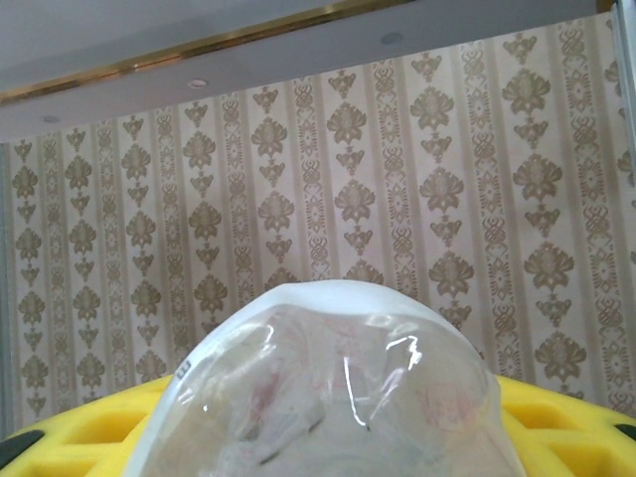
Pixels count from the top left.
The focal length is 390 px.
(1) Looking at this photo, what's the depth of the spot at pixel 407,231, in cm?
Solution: about 63.3 cm
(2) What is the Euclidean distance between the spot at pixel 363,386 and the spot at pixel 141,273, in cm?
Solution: about 77.8 cm
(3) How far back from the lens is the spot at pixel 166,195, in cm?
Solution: about 74.5 cm
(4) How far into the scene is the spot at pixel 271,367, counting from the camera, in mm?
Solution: about 65 mm
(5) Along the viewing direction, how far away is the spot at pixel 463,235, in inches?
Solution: about 24.1 in
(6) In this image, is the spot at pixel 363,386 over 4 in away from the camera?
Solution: no
